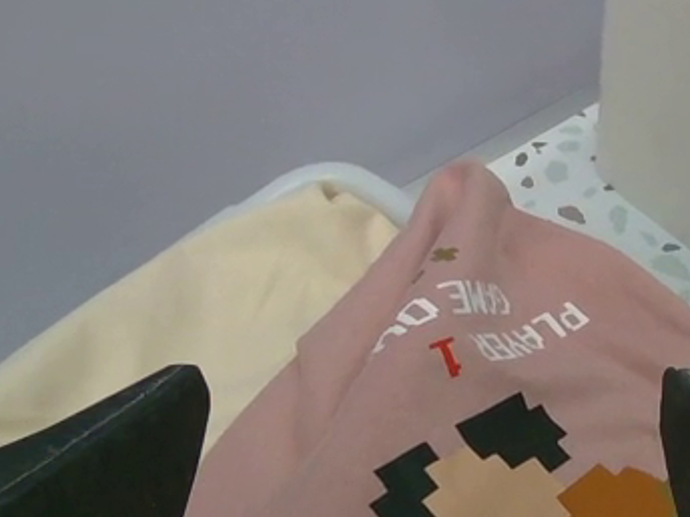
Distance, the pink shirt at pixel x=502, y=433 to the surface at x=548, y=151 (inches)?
Approximately 13.5 in.
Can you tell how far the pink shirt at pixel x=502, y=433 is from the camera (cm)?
Somewhere near 24.0 cm.
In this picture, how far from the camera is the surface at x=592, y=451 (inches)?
Close to 9.7 in.
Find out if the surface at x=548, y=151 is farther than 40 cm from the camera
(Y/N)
Y
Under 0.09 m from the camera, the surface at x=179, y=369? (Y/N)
N
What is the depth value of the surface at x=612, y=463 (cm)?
Its depth is about 24.4 cm.
